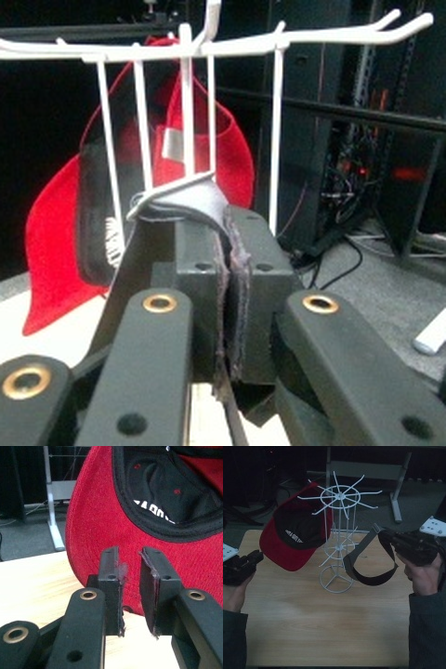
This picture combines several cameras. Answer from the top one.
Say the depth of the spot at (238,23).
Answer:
5.2 feet.
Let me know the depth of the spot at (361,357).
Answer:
0.2 feet.
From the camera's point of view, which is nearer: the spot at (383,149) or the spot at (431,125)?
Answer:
The spot at (431,125).
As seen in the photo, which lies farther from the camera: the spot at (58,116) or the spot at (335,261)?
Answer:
The spot at (335,261).
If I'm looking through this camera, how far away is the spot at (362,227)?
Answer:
7.1 feet.
